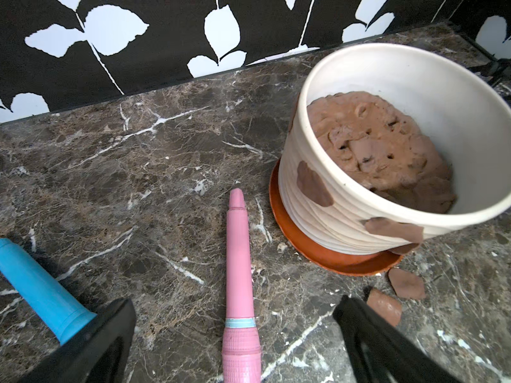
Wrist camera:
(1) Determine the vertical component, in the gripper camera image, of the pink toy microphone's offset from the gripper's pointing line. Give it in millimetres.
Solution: 163 mm down
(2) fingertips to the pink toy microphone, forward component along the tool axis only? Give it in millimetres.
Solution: about 74 mm
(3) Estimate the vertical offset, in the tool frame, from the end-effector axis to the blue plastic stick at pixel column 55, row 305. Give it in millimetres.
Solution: 151 mm down
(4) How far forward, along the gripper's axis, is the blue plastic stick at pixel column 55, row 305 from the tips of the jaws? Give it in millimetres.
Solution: about 108 mm
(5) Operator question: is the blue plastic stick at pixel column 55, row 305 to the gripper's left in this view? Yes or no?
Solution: yes
